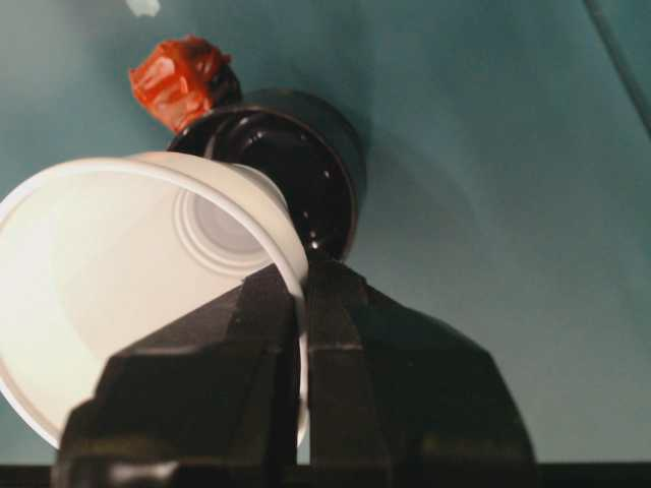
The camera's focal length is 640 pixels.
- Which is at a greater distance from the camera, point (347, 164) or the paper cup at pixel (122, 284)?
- Point (347, 164)
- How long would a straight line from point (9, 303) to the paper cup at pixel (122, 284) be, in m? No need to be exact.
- 0.03 metres
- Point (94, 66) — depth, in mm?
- 273 millimetres
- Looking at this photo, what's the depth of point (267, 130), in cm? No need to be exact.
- 25 centimetres
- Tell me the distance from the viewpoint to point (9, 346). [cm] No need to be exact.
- 13 centimetres
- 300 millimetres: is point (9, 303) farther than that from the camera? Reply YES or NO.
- NO
